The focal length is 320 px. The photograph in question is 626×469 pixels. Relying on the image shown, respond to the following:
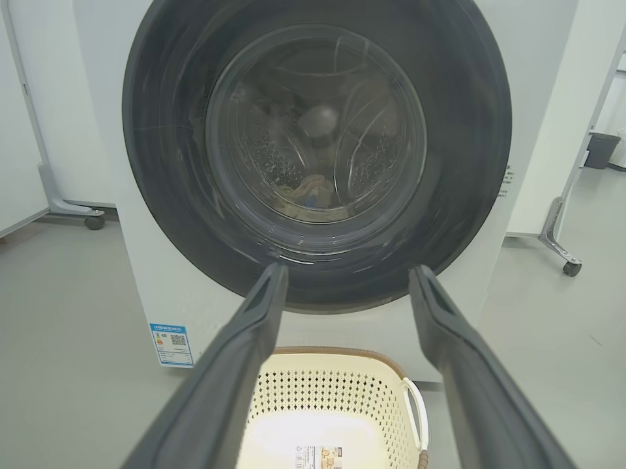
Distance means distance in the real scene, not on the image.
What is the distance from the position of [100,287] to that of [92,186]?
492 mm

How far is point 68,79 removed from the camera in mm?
1059

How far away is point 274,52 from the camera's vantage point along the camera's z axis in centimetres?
39.8

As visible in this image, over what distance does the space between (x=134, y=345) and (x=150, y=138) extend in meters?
0.553

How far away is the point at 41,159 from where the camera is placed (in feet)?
3.950

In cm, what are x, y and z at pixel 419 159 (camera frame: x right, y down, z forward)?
(14.8, -10.4, 42.5)

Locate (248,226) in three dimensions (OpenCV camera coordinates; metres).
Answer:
(-0.098, -0.012, 0.506)

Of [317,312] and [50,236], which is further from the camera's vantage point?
[50,236]

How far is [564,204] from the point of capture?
1121 millimetres

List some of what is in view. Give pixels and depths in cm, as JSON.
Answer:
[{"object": "dark bin", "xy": [600, 150], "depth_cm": 274.2}]

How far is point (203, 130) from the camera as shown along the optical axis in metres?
0.445

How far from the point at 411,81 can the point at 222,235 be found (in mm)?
338

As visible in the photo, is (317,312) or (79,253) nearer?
(317,312)

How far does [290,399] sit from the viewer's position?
1.927 feet

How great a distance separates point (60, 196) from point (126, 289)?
0.636 meters

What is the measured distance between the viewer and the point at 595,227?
1.419 metres

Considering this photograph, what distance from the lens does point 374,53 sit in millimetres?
380

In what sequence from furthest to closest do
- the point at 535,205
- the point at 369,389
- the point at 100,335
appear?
the point at 535,205 > the point at 100,335 > the point at 369,389
